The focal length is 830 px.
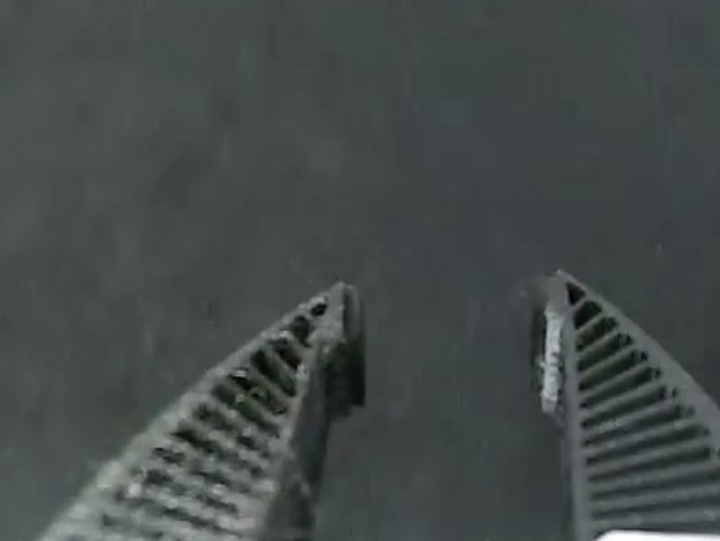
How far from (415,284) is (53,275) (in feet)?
0.335

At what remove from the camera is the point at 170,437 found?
10.2 cm

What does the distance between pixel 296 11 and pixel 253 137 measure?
0.182 ft

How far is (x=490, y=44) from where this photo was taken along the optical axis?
273 mm

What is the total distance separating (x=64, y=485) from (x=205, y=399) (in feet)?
0.420

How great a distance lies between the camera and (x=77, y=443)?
22.1 cm

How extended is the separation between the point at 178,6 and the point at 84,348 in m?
0.127

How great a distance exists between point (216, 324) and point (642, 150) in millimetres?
137

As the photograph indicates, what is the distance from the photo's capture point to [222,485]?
97 millimetres

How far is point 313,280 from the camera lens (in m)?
0.237

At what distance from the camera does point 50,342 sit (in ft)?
0.770

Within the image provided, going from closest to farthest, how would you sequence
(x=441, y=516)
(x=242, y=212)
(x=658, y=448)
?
(x=658, y=448) → (x=441, y=516) → (x=242, y=212)

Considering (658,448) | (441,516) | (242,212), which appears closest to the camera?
(658,448)

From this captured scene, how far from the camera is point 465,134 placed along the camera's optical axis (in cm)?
25.7

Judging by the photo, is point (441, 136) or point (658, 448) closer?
point (658, 448)

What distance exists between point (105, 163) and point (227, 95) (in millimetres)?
43

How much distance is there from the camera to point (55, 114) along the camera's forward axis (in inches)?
10.67

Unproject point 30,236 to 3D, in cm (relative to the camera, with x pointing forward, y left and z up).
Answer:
(25.1, 9.5, 1.0)

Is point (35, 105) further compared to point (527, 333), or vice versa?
point (35, 105)

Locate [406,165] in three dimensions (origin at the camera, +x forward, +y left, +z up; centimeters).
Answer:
(25.3, -1.4, 3.2)

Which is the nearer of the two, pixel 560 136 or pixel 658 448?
pixel 658 448

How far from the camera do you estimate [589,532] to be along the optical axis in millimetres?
88

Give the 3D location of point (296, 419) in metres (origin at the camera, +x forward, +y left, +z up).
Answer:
(0.106, 0.008, -0.018)
